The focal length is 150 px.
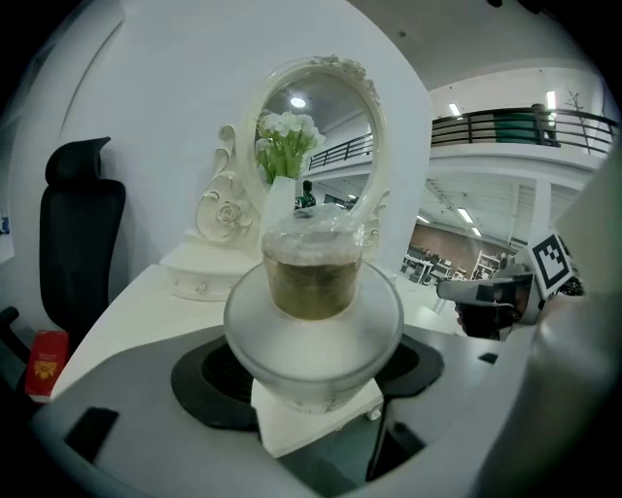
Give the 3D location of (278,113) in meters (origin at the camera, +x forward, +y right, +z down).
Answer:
(0.228, -0.067, -0.271)

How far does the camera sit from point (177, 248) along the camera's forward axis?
28.4cm

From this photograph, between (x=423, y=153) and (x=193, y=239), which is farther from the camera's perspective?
(x=423, y=153)

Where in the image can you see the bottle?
(314,320)

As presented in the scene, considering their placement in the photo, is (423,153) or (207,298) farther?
(423,153)

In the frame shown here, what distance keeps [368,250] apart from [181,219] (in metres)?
0.649

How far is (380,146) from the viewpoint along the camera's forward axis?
1.582ft

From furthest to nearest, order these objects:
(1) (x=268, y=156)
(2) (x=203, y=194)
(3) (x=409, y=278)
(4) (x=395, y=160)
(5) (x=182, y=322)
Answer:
1. (3) (x=409, y=278)
2. (4) (x=395, y=160)
3. (1) (x=268, y=156)
4. (2) (x=203, y=194)
5. (5) (x=182, y=322)

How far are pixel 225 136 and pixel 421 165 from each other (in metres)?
0.929

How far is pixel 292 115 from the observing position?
0.760ft

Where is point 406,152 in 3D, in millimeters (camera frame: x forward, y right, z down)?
(565, 461, -469)

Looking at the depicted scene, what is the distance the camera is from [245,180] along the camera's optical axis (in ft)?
1.096

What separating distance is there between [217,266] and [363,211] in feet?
1.620

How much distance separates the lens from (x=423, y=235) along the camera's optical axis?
4.601m

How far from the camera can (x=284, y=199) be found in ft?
1.026

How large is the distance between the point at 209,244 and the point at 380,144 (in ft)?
2.264

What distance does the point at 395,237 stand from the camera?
68.8 centimetres

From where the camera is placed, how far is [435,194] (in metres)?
3.020
